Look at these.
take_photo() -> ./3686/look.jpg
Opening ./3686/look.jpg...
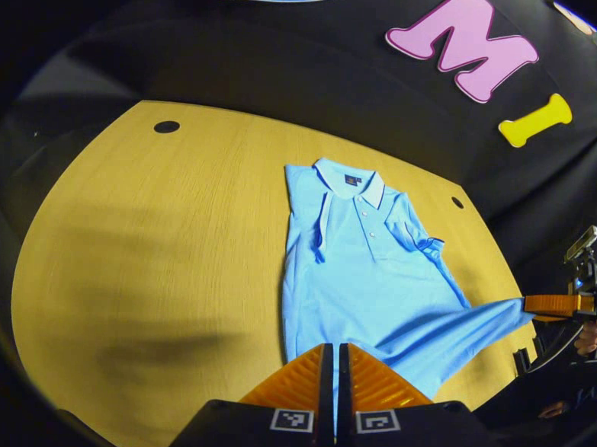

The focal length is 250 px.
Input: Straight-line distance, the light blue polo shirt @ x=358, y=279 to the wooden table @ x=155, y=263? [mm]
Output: 268
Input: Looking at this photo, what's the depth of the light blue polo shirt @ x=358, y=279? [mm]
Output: 326
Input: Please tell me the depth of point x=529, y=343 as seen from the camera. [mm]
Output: 343
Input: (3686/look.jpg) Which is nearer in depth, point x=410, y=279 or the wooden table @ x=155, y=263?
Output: wooden table @ x=155, y=263
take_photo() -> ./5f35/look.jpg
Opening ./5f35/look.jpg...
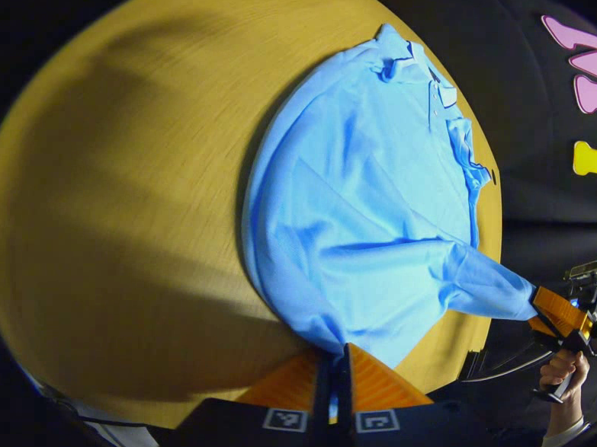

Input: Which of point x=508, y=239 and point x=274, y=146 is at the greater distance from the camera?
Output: point x=508, y=239
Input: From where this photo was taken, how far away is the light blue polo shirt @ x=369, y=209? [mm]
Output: 155
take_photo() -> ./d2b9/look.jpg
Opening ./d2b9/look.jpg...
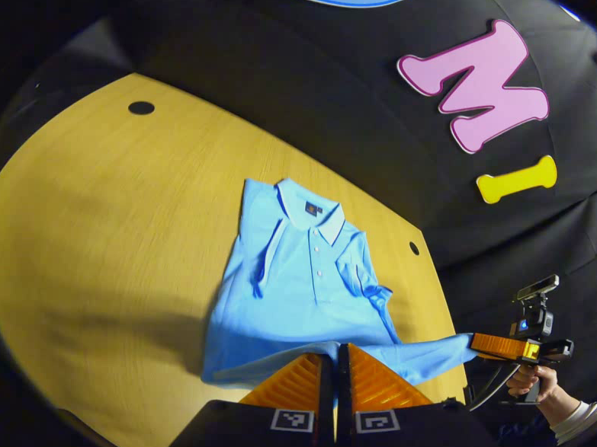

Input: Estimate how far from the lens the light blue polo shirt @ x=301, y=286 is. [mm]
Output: 345
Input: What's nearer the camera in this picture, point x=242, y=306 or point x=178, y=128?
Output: point x=242, y=306
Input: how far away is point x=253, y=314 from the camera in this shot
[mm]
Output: 270
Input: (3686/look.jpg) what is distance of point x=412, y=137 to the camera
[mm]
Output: 558
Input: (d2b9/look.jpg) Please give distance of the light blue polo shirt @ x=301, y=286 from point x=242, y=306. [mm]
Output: 106
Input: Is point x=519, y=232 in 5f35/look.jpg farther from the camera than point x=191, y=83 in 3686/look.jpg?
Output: yes
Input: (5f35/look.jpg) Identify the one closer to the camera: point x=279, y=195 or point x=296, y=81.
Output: point x=279, y=195
